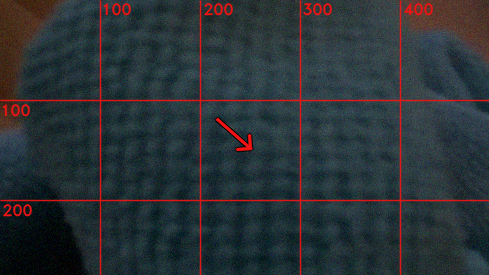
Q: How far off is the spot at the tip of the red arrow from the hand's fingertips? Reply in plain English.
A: Distance from the fingertips to the spot at the tip of the red arrow: 0.064 metres.
